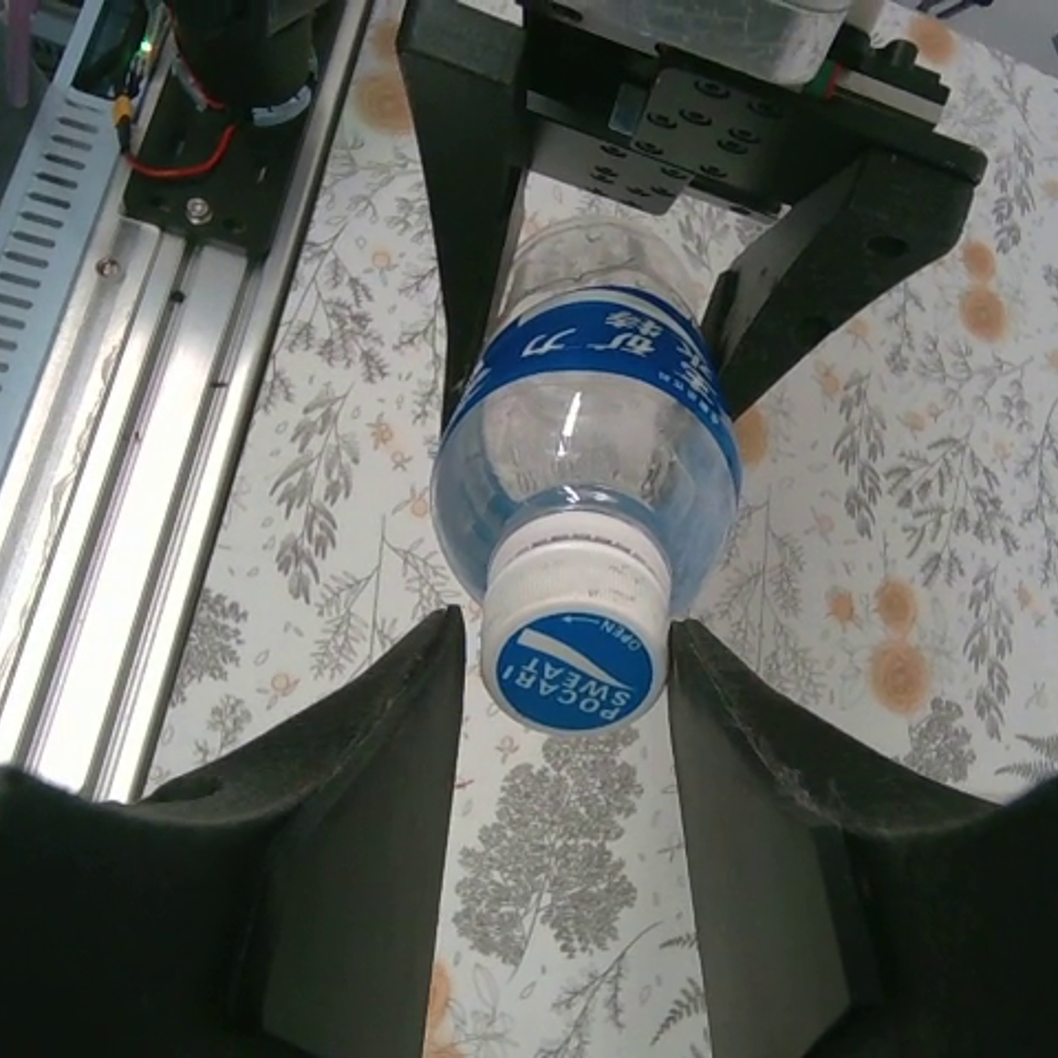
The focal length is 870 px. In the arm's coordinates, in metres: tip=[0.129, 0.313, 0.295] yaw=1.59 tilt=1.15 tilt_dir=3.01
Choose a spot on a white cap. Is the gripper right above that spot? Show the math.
White cap: pixel (578, 578)
Going straight down, the gripper lands at: (565, 637)
Error right in the image ~ -0.004 m
Error up in the image ~ 0.006 m
Image right, in the arm's axes = (cos(yaw), sin(yaw)) = (cos(1.59), sin(1.59)) = (-0.019, 1.000)
Image up, in the arm's axes = (-sin(yaw), cos(yaw)) = (-1.000, -0.019)
Move = error right * image right + error up * image up = -0.004 * (-0.019, 1.000) + 0.006 * (-1.000, -0.019) = (-0.006, -0.004) m
Goal = tip + move = (0.129, 0.313) + (-0.006, -0.004) = (0.123, 0.309) m
Length of the move = sqrt((-0.006)**2 + (-0.004)**2) = 0.007 m
Lined up (within 0.02 m)? 0.007 < 0.02, so yes
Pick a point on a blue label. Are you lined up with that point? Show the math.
Blue label: pixel (574, 671)
Going straight down, the gripper lands at: (565, 637)
Error right in the image ~ -0.003 m
Error up in the image ~ -0.007 m
Image right, in the arm's axes = (cos(yaw), sin(yaw)) = (cos(1.59), sin(1.59)) = (-0.019, 1.000)
Image up, in the arm's axes = (-sin(yaw), cos(yaw)) = (-1.000, -0.019)
Move = error right * image right + error up * image up = -0.003 * (-0.019, 1.000) + (-0.007) * (-1.000, -0.019) = (0.007, -0.003) m
Goal = tip + move = (0.129, 0.313) + (0.007, -0.003) = (0.136, 0.310) m
Length of the move = sqrt(0.007**2 + (-0.003)**2) = 0.008 m
Lined up (within 0.02 m)? 0.008 < 0.02, so yes
